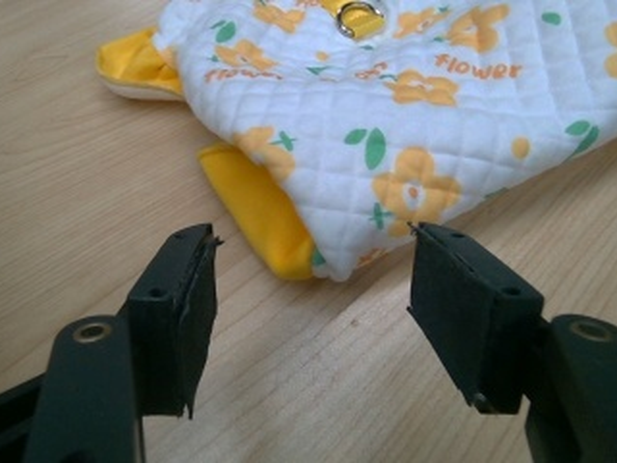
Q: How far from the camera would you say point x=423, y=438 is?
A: Maybe 4.9 inches.
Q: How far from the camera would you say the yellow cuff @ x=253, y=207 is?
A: Maybe 6.0 inches.
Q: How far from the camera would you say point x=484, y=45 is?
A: Maybe 6.5 inches.
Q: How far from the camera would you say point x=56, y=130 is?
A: Maybe 7.6 inches.
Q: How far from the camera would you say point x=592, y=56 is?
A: Maybe 5.9 inches.
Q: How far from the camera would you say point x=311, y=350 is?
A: Maybe 5.4 inches.
